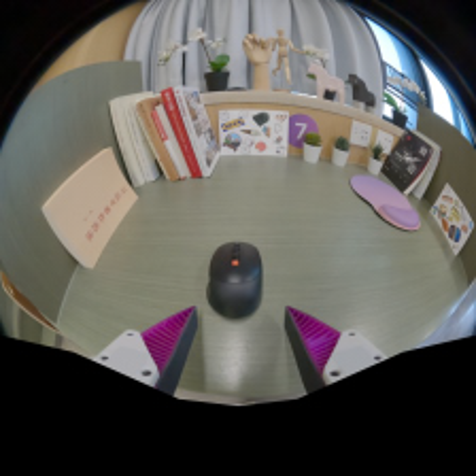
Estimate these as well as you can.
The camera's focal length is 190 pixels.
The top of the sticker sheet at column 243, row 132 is 14 cm above the tabletop.
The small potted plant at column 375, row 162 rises 10 cm from the tabletop.
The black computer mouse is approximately 6 cm in width.
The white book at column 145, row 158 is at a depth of 40 cm.
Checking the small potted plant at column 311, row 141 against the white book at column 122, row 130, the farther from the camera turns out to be the small potted plant.
